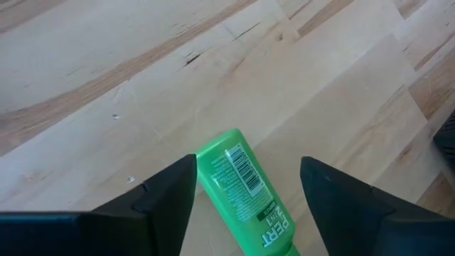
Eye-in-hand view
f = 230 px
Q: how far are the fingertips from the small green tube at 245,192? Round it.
The gap is 3 cm.

